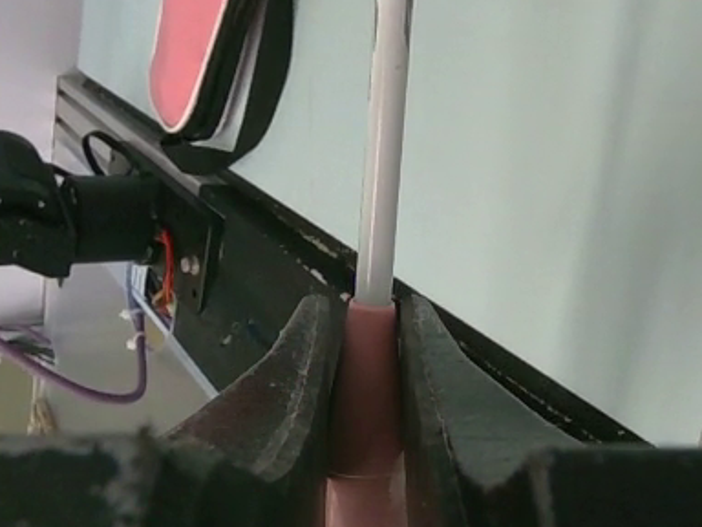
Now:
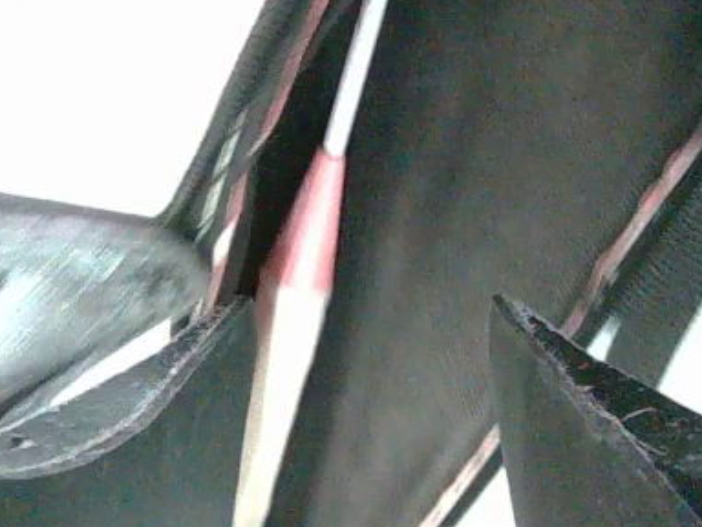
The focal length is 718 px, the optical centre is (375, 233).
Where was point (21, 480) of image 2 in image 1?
on the gripper
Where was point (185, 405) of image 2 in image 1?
on the gripper
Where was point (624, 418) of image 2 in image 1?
on the gripper
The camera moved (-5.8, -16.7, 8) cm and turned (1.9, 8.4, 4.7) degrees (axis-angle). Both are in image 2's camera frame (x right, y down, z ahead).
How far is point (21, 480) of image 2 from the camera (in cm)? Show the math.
Match in image 1: it moves with the camera, so can't triangulate
Depth ≈ 5.6 cm
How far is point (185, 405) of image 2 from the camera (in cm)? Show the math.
Match in image 1: it moves with the camera, so can't triangulate
Depth ≈ 9.9 cm
